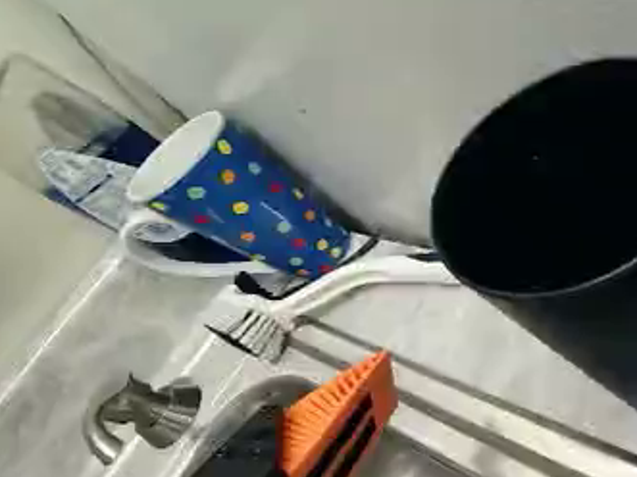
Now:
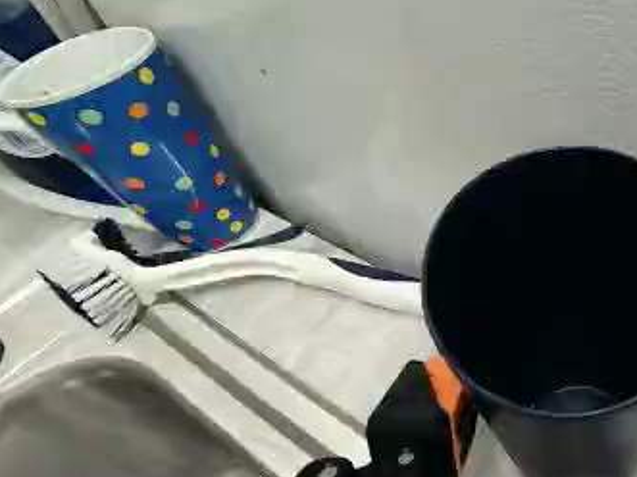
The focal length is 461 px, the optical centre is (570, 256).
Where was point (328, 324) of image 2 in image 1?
[421, 310]
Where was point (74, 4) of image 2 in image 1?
[162, 110]
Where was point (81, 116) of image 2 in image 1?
[189, 194]
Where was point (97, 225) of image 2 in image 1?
[235, 279]
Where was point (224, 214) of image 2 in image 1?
[323, 244]
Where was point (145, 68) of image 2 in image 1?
[221, 141]
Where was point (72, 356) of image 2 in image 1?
[248, 384]
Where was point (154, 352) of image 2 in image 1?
[305, 366]
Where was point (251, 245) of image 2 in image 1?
[347, 262]
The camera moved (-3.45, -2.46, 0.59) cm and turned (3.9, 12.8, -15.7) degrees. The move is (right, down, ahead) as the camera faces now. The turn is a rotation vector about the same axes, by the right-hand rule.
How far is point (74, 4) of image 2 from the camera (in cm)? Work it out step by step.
Same point in image 1: (162, 110)
Lens distortion: too large to triangulate
Estimated depth ≈ 31.8 cm
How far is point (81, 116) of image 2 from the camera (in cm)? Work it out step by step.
Same point in image 1: (189, 194)
Lens distortion: too large to triangulate
Estimated depth ≈ 25.5 cm
